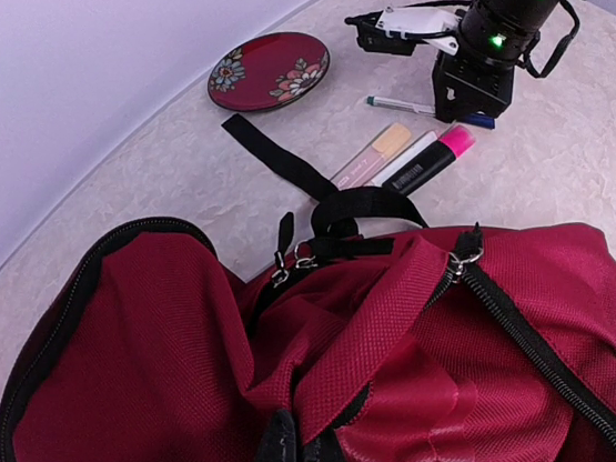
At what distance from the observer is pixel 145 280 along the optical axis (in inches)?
5.60

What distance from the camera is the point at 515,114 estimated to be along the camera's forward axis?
1.235ft

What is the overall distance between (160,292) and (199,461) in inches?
2.48

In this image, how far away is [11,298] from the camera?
0.40 metres

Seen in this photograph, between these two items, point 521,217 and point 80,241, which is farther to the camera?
point 80,241

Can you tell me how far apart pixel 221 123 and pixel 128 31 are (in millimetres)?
179

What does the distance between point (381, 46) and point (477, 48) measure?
0.290 ft

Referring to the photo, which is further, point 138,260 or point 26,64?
point 26,64

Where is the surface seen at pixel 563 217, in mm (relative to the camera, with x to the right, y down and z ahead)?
(237, -13, 311)

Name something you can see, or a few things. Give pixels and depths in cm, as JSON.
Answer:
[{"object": "black strap", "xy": [279, 157], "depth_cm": 41.0}, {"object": "pink-capped black highlighter", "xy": [430, 159], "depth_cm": 35.5}]

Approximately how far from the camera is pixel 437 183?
14.03 inches

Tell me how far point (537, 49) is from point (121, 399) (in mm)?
565

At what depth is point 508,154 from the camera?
35.5 cm

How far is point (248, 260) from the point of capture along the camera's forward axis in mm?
358

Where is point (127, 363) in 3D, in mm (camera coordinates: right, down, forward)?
(-66, 49, 127)

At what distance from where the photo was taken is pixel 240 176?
1.343ft

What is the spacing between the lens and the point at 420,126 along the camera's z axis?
1.293 ft

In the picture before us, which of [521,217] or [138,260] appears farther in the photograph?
[521,217]
